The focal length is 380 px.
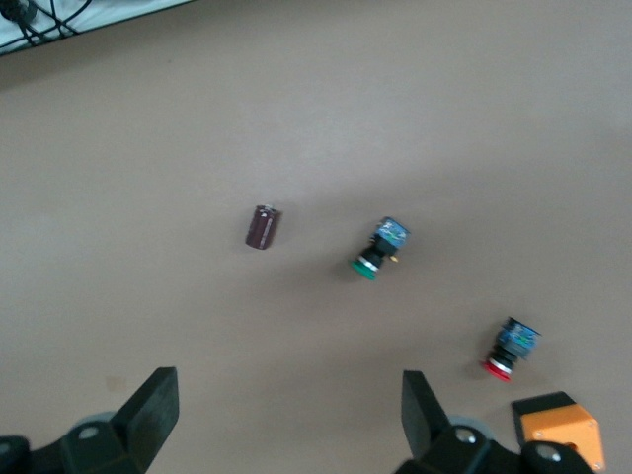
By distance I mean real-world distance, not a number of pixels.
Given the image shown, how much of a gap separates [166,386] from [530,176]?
0.490 m

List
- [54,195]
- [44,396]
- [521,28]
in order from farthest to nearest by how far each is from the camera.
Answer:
[44,396]
[54,195]
[521,28]

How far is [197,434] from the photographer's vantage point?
1.829 ft

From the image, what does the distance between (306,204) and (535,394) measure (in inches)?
16.34

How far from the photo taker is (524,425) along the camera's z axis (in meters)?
0.494

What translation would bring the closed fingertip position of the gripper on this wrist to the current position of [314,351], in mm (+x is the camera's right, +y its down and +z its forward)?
(5, 96, 366)

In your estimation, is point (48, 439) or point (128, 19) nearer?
point (128, 19)

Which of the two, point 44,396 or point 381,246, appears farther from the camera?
point 44,396

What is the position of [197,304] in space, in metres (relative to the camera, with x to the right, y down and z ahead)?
(-0.167, 0.091, 0.523)

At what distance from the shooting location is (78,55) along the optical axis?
1.552 ft

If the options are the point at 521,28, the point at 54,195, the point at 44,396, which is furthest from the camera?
the point at 44,396

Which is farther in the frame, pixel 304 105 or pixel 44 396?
pixel 44 396

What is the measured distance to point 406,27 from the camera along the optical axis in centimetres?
45.6

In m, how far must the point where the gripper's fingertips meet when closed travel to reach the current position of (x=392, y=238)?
0.333

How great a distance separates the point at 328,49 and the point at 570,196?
0.356 meters

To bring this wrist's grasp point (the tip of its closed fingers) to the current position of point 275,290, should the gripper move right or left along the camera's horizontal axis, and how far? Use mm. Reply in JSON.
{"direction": "left", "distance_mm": 48}

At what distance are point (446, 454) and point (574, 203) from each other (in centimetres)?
49.7

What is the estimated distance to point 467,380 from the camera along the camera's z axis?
0.530 meters

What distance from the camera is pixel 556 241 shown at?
1.619 feet

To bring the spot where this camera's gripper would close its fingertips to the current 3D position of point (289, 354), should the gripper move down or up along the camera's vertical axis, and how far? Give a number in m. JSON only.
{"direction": "down", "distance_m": 0.101}

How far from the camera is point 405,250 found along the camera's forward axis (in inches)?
19.76

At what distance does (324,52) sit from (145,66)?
0.223 m

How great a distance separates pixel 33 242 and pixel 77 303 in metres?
0.101

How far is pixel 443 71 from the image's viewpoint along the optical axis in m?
0.463

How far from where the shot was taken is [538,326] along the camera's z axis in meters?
0.514

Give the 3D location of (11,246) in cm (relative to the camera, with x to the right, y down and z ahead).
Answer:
(-42.0, 1.1, 51.8)

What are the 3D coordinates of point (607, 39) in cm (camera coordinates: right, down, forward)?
(34.4, -23.6, 45.1)
